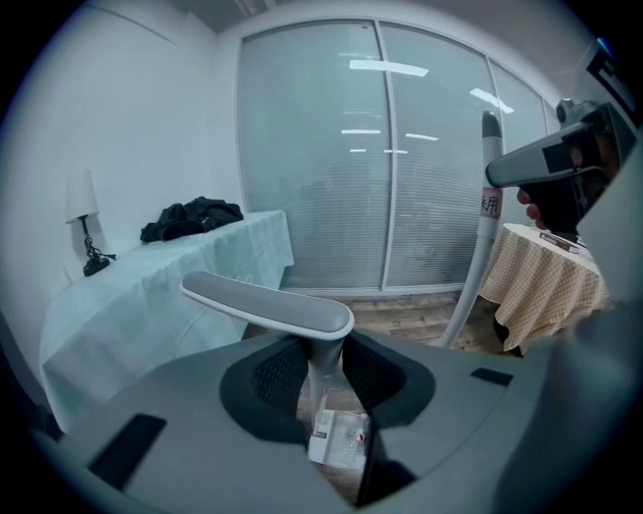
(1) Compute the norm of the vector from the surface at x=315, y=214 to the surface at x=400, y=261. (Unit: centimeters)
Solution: I'd say 76.5 cm.
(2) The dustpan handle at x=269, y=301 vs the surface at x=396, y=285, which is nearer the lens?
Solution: the dustpan handle at x=269, y=301
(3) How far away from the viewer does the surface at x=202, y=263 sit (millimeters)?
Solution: The surface at x=202, y=263 sits about 364 mm away.
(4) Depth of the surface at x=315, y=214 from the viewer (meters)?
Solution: Estimated at 1.063 m.
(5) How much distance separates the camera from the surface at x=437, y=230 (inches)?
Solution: The camera is 40.2 in from the surface at x=437, y=230.
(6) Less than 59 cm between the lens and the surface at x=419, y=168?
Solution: no
